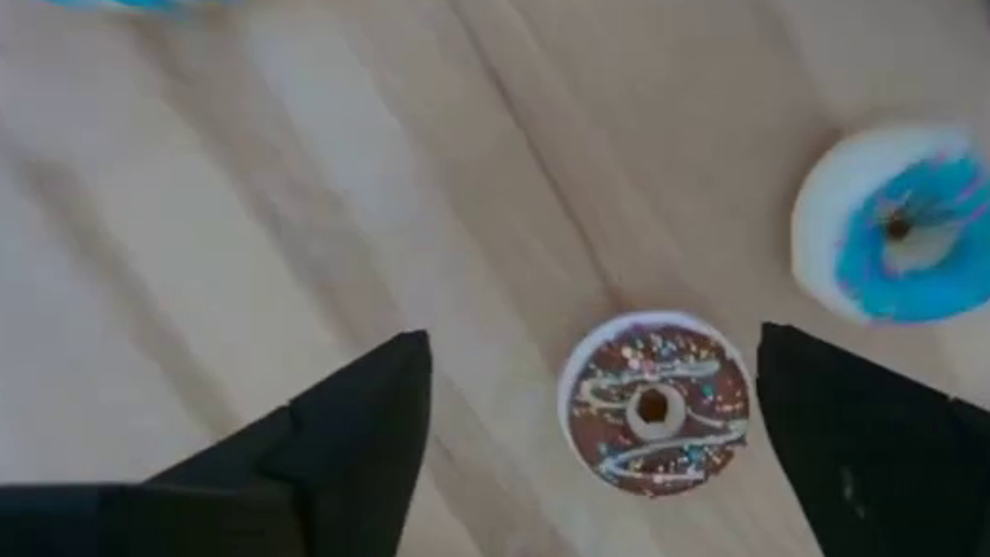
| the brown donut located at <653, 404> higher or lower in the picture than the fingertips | lower |
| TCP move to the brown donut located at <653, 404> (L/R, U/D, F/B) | right 2.1cm; down 4.1cm; forward 3.9cm |
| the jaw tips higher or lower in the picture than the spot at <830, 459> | higher |
